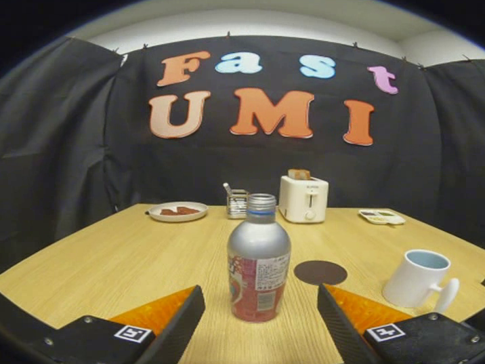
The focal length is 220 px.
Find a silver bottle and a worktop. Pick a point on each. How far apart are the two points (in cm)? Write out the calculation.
Silver bottle: pixel (258, 266), depth ≈ 20.3 cm
Worktop: pixel (120, 266), depth ≈ 32.9 cm
Offset across the image ≈ 24.4 cm
Depth offset = 32.9 − 20.3 = 12.6 cm
Total distance = √(offset across the image² + depth offset²) = √(24.4² + 12.6²) = 27.5 cm
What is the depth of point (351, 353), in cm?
7.5
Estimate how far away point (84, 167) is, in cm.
71.2
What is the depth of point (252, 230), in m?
0.206
